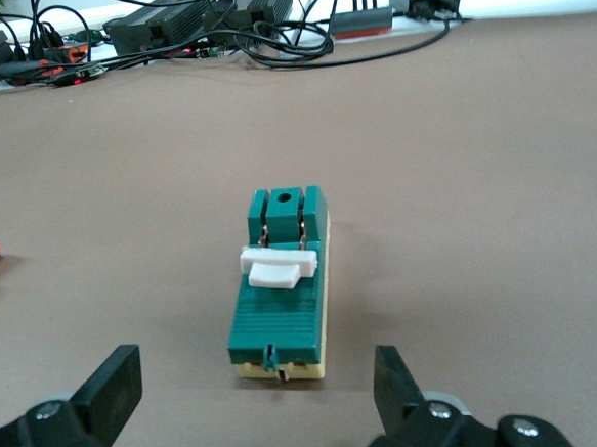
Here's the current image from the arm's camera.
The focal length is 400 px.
Camera-to-point column 266, row 421 range in inches? No need to be exact. Answer: 7 inches
What's the range from the camera to point column 124, row 42 in inches? No need to be exact. Answer: 27 inches
For this image, determine the depth of point column 392, row 77. I need it in inches. No need to be exact. Answer: 18 inches
Would you say point column 125, row 82 or point column 511, row 354 is farther from the camera? Answer: point column 125, row 82
what is distance of point column 323, row 271 to the camera
I need it in inches. No need to be exact. Answer: 9 inches
Estimate, in the real 3D scene, the distance from point column 392, row 77 to point column 124, row 42. I need it in inches. No need to be exact. Answer: 20 inches
